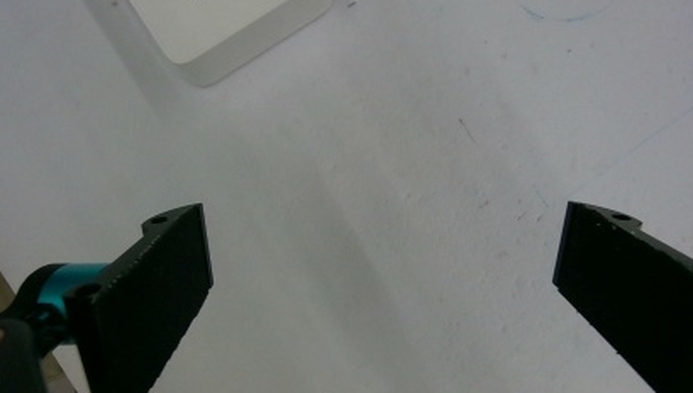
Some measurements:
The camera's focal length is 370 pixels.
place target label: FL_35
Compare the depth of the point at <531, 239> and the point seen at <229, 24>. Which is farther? the point at <531, 239>
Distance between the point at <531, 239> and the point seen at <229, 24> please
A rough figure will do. approximately 178 mm
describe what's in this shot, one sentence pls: A scuffed white surface with part of a white round-cornered object at the top left and two black gripper fingers at the sides.
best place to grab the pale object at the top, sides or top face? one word Sides
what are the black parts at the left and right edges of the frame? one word Fingers
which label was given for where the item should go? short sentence The item should go to FL_35.
